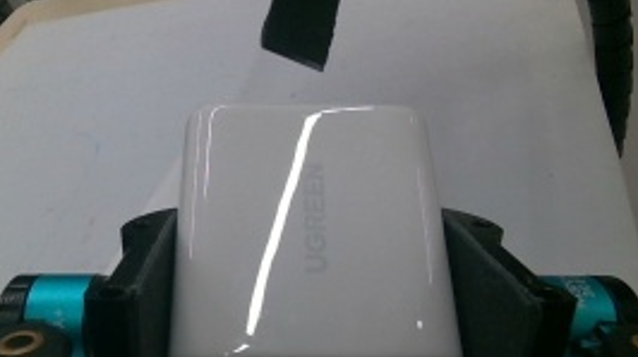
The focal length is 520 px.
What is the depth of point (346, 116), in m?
0.103
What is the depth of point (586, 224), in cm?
22.1
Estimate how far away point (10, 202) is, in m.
0.357
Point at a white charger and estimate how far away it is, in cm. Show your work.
Pixel: (313, 293)
Edge pixels: (176, 291), (449, 291)
Size in the image = 449 - 176 = 273 px
True size: about 4.6 cm
Distance = focal length * true size / size in the image = 520 * 4.6 / 273 = 8.8 cm
